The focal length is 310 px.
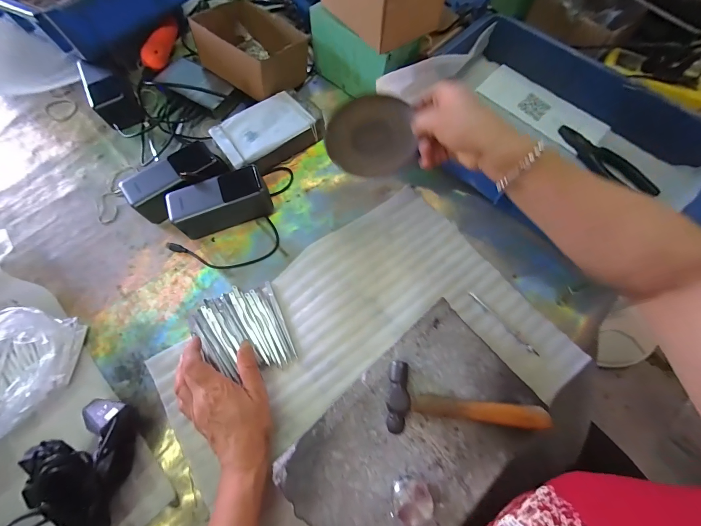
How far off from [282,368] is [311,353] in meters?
0.040

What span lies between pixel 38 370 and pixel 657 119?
89.8 centimetres

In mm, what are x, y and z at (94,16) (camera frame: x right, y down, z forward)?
(-394, -381, 476)

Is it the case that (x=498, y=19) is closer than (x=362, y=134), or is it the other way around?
(x=362, y=134)

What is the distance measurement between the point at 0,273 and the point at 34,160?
245 mm

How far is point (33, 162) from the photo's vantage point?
0.517m

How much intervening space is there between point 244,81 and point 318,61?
0.476 ft

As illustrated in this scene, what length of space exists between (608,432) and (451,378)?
957 mm

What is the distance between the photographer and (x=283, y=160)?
50.4cm

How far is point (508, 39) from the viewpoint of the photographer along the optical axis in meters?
0.540

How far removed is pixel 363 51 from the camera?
466mm

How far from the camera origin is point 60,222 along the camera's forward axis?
18.29 inches

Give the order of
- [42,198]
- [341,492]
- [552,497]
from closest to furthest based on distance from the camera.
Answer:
[552,497] → [341,492] → [42,198]

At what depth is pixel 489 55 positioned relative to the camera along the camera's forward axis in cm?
57.4

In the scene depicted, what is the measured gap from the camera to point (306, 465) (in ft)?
0.967

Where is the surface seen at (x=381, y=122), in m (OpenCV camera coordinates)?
(0.038, -0.176, 0.386)

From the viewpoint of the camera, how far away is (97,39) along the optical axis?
0.487 m

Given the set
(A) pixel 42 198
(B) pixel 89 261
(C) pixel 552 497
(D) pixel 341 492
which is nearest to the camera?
(C) pixel 552 497

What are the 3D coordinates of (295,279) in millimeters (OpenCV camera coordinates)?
(-74, 22, 413)

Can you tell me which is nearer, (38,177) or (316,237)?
(316,237)

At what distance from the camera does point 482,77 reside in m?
0.553

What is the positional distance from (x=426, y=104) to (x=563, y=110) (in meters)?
0.310

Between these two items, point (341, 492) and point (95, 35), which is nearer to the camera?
point (341, 492)
